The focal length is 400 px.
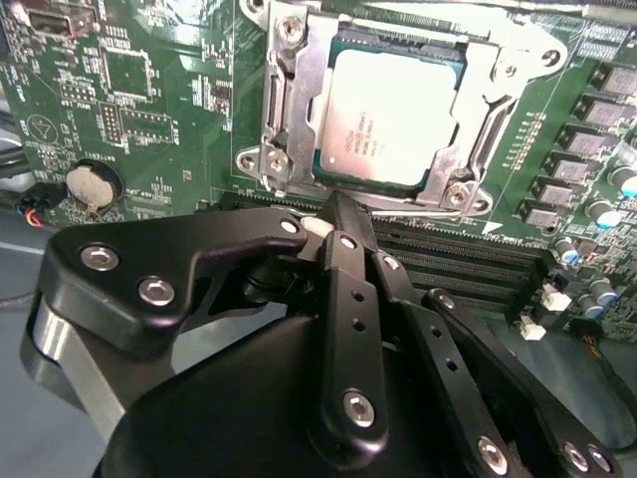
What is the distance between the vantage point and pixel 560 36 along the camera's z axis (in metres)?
0.12

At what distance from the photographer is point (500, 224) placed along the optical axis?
0.539ft

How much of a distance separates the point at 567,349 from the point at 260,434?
18.8cm

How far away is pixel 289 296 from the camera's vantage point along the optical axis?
0.11 m

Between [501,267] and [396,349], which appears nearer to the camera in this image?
[396,349]

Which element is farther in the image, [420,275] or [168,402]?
[420,275]

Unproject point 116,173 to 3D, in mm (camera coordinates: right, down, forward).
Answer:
(-86, -27, 169)

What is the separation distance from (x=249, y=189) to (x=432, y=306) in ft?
0.30

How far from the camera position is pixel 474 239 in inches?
6.68

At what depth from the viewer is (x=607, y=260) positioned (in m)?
0.17

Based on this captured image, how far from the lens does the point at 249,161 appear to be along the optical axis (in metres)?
0.16

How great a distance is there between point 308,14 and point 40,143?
0.13 meters

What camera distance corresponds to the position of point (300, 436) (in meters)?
0.06

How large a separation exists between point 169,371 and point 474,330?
82 millimetres

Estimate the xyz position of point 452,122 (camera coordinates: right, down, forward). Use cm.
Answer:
(4.6, -3.9, 13.4)

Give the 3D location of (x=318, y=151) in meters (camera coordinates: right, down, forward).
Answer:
(0.000, -0.032, 0.147)

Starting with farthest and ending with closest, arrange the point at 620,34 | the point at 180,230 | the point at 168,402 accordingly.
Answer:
the point at 620,34, the point at 180,230, the point at 168,402

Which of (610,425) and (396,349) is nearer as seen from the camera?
(396,349)

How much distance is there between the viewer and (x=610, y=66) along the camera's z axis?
12.1 centimetres

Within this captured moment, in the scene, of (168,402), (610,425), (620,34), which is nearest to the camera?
(168,402)

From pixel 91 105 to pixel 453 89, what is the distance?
134 millimetres

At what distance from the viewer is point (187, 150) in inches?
6.25

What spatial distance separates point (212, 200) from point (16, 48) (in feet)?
0.29
